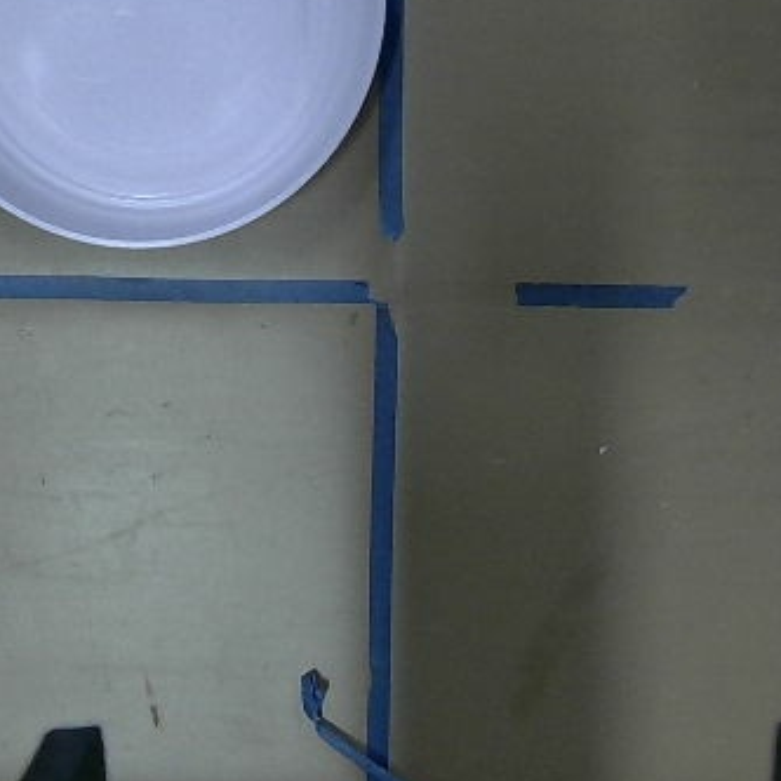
How far should the fingers shift up or down, in the wrist frame, to be in line with the lavender plate at pixel x=132, y=3?
6.6 in up
Where does the lavender plate at pixel x=132, y=3 sit, left or right, with respect to the gripper?
left
What's the approach-axis offset to the lavender plate at pixel x=132, y=3 from the fingertips?
12.4 in
